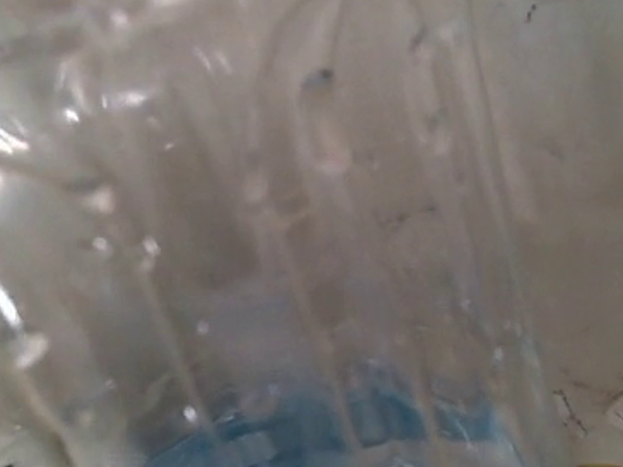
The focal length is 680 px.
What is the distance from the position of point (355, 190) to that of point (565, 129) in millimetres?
29

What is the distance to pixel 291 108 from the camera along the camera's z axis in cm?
8.8

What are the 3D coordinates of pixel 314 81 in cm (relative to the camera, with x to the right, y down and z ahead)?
(0.0, -2.0, 8.7)

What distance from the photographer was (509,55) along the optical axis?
0.286 feet

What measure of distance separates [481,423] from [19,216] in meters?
0.077

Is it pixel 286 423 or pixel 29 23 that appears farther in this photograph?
pixel 286 423

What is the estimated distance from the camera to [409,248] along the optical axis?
0.314 feet

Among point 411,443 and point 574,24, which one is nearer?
point 574,24

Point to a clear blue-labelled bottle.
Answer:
[259, 342]

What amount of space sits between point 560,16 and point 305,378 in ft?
0.202

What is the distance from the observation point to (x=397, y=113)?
0.089m

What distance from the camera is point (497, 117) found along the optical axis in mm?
90

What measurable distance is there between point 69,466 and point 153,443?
14mm

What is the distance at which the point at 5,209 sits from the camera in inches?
3.63

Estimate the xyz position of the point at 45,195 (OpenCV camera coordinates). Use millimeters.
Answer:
(-37, -5, 91)

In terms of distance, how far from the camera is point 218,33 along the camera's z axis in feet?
0.277

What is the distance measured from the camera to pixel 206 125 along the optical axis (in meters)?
0.088
